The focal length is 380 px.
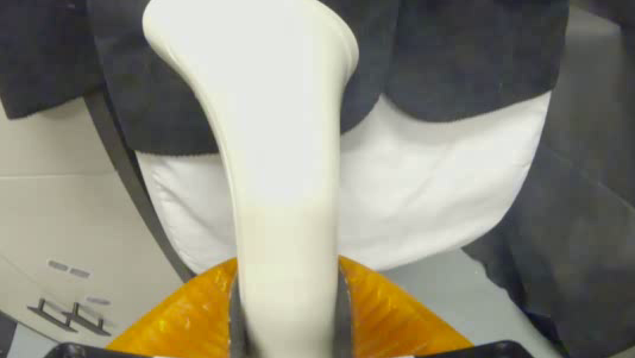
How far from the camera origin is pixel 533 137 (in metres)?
0.286

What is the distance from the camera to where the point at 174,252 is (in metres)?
0.394

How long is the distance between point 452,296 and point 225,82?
111.1 centimetres

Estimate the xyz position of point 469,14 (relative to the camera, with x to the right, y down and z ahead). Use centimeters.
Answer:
(9.5, -11.0, 20.0)

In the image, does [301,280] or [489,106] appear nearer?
[301,280]

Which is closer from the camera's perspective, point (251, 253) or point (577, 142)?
point (251, 253)

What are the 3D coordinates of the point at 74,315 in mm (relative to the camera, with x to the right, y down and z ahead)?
(-371, 274, 481)

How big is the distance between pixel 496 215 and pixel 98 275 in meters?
0.451

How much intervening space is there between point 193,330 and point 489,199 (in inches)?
11.08

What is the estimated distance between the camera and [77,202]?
12.16 inches

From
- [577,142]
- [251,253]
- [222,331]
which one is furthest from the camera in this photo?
[577,142]

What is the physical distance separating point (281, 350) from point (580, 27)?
0.847 meters

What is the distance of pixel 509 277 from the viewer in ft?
3.418

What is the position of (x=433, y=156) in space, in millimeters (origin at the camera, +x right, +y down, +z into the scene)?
(83, -16, 266)

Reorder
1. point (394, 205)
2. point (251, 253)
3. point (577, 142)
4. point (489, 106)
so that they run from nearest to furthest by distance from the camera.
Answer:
point (251, 253) → point (489, 106) → point (394, 205) → point (577, 142)

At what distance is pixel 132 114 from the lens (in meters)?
0.189

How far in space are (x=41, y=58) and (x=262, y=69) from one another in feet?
0.518

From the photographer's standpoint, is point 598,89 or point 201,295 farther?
point 598,89

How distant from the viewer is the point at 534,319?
0.957 meters

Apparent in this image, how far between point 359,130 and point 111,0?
0.556 feet

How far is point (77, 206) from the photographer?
1.023 ft

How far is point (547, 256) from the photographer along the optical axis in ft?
2.918

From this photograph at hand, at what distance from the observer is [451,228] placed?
0.321 metres
